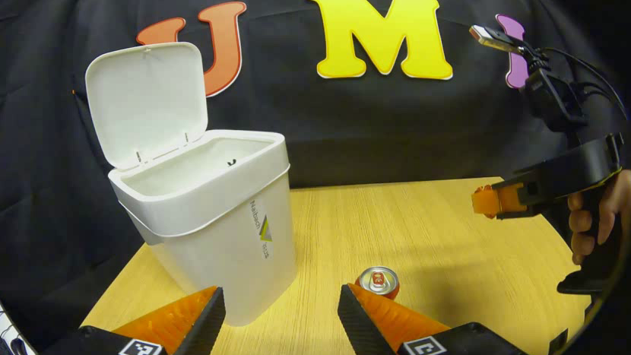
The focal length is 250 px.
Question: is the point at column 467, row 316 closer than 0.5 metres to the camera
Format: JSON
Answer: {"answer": true}

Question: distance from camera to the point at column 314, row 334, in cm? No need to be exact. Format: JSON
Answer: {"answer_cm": 30}

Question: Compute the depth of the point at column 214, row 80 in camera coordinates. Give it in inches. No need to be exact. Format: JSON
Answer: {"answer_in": 20}

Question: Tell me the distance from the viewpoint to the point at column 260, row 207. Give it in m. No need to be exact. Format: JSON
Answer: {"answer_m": 0.27}

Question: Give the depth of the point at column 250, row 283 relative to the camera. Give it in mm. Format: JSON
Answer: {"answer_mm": 287}

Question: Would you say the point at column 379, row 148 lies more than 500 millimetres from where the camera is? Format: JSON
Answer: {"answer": true}

